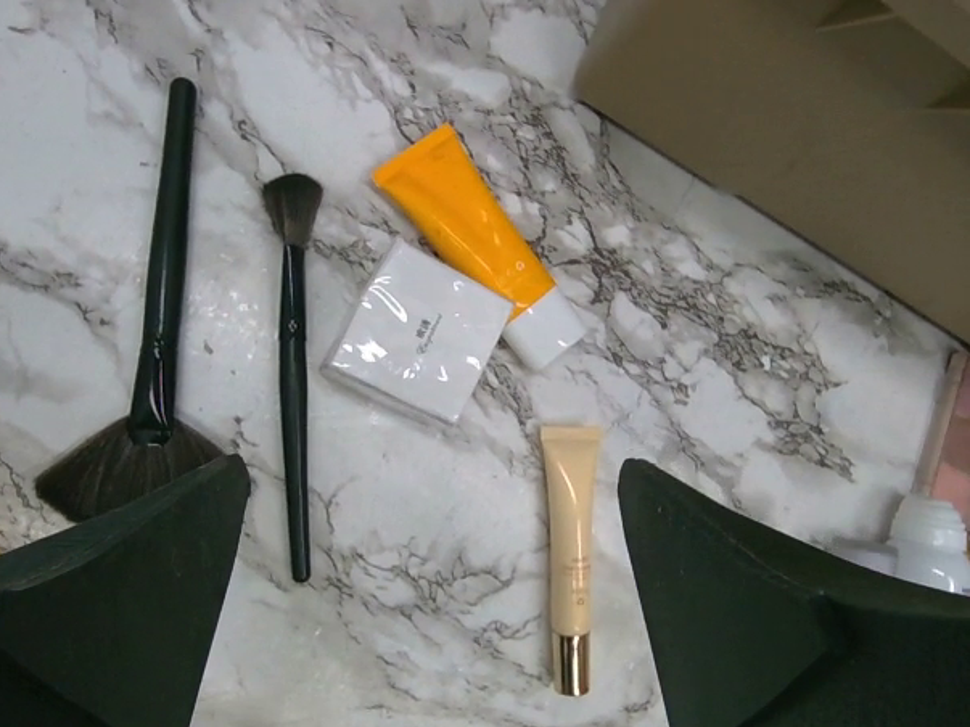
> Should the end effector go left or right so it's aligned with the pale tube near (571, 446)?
right
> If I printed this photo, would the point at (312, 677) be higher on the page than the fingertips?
no
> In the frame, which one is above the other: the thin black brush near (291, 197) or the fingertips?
the thin black brush near (291, 197)
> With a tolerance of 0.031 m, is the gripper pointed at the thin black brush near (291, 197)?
no
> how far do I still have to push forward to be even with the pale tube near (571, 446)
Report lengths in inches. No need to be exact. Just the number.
4
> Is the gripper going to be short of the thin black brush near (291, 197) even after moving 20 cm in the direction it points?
no
